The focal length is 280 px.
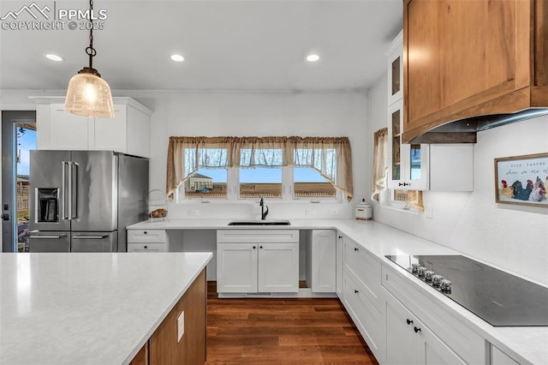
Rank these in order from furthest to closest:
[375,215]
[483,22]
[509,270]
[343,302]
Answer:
[375,215] > [343,302] > [509,270] > [483,22]

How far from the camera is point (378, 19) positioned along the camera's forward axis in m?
2.09

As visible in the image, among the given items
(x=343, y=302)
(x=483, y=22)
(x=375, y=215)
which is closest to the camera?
(x=483, y=22)

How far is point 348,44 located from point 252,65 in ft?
3.30

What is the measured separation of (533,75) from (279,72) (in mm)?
2490

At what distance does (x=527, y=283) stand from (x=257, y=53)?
2.57 metres

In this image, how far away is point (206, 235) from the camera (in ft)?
12.4

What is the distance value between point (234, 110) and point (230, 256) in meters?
1.93

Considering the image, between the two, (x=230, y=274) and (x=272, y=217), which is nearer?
(x=230, y=274)

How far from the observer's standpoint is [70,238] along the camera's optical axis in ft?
9.77

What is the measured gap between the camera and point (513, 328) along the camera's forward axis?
3.06 ft

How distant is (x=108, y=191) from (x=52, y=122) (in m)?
1.08

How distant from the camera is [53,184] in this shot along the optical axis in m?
2.96

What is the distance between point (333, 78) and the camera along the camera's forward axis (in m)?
3.29

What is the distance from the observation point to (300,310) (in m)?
2.95

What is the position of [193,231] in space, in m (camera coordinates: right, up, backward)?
(-1.09, -0.67, -3.77)

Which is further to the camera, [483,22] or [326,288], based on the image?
[326,288]

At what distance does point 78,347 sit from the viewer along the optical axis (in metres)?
0.79

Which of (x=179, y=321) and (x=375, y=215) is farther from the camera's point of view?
(x=375, y=215)

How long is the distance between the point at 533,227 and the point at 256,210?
9.46 feet

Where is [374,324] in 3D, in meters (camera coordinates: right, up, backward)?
(0.73, -1.03, -2.02)

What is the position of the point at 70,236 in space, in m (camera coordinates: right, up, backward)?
(-2.19, -0.59, -2.98)

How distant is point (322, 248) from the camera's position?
3191 mm
